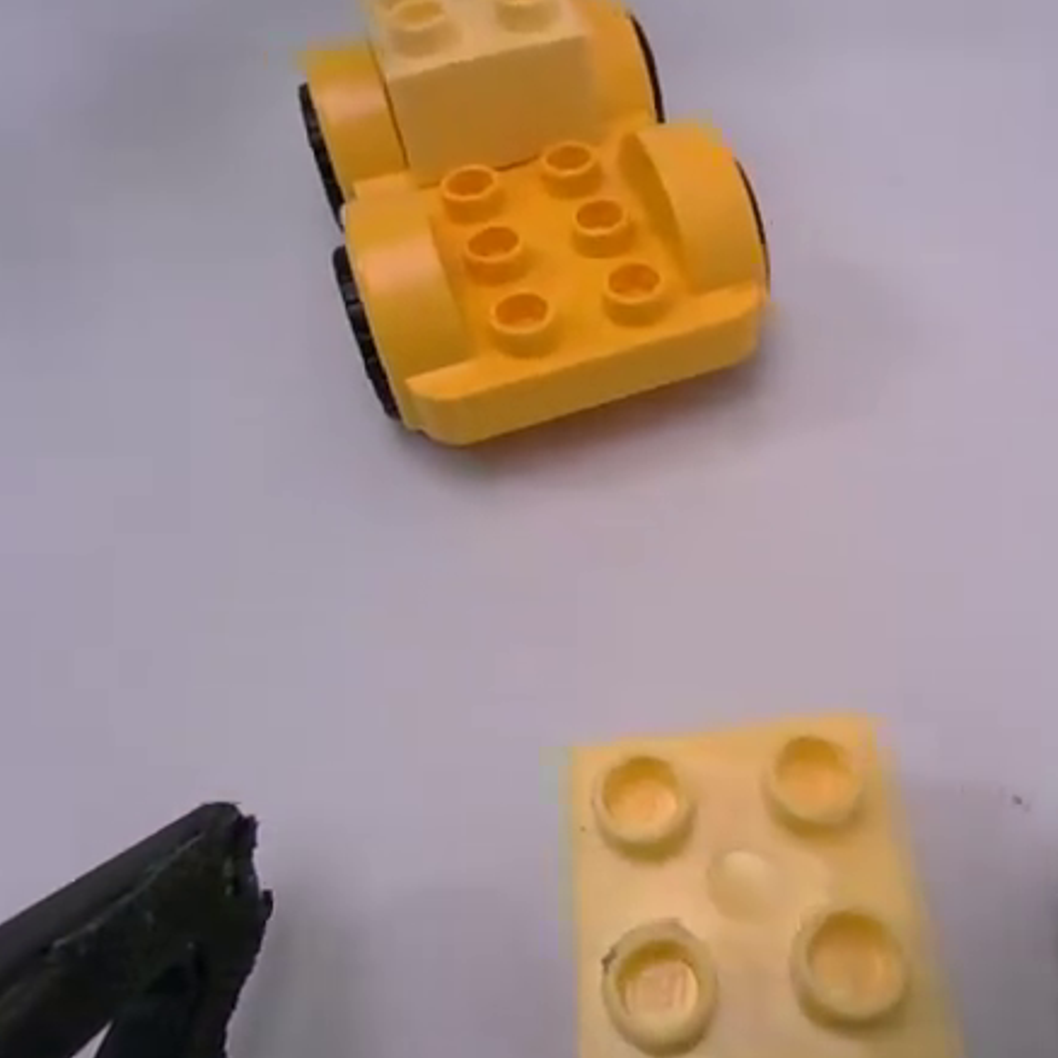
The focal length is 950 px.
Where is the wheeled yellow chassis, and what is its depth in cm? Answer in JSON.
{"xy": [561, 250], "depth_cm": 14.3}
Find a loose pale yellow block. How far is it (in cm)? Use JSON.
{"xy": [745, 885], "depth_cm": 8.9}
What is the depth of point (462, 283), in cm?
13.8
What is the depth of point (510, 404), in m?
0.133
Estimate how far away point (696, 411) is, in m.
0.152
